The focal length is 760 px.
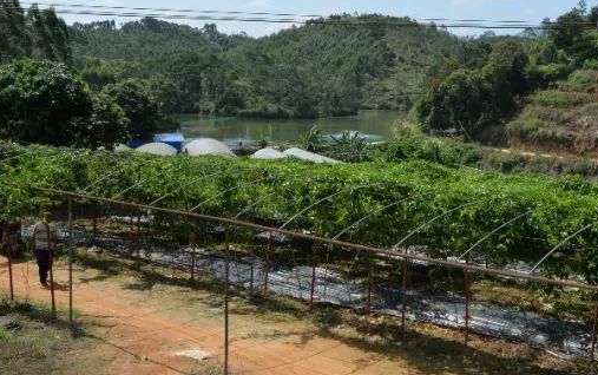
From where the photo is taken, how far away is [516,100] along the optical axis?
6591 cm

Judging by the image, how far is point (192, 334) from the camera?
1451 cm

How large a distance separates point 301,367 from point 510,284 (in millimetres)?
6186

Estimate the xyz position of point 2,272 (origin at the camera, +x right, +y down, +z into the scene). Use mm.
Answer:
(-6813, 1949, 19137)

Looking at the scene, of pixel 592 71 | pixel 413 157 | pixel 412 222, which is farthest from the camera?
pixel 592 71

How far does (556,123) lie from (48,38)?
38.9m

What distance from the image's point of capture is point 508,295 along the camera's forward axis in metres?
16.2

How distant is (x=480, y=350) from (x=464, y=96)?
181 feet

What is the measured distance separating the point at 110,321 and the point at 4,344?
2244 mm

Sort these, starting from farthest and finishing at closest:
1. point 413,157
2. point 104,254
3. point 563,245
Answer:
point 413,157 > point 104,254 > point 563,245

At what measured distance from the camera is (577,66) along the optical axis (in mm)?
66248

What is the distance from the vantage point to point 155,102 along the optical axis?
5893 centimetres

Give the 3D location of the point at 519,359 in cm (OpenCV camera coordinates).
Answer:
(376, 292, 1280)

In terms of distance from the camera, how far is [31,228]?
75.0 ft

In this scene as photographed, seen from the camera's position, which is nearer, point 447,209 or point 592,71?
point 447,209

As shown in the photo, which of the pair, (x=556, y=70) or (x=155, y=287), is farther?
(x=556, y=70)

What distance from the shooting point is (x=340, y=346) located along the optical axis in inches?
546

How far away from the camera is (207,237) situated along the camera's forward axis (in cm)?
2190

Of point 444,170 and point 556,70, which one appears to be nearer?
point 444,170

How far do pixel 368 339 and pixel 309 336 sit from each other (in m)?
1.09

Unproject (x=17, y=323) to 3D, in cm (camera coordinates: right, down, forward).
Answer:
(-500, 242, 1481)

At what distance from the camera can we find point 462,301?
1569cm

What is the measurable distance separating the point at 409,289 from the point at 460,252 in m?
2.26
